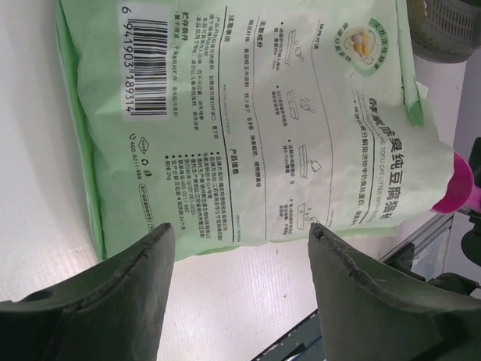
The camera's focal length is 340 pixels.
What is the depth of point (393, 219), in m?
0.29
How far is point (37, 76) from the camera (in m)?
0.23
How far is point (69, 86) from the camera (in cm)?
22.1
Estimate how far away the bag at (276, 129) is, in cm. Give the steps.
Physical size ≈ 28.5 cm
Opposite edges: (76, 129), (436, 129)
Size in the image = 436 - 76 = 360 px
Depth = focal length · physical size / size in the image = 340 · 28.5 / 360 = 26.9 cm
